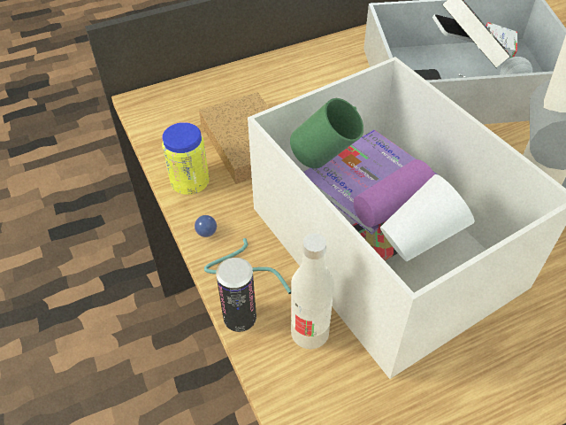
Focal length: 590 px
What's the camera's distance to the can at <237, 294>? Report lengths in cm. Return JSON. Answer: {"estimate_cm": 85}
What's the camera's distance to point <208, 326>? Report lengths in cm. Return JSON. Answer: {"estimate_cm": 189}
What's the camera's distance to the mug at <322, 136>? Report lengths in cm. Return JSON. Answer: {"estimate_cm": 88}
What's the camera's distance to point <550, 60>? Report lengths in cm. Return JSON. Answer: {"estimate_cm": 133}
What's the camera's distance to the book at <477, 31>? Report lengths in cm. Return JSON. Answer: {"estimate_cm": 119}
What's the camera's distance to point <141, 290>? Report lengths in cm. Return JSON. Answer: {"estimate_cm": 198}
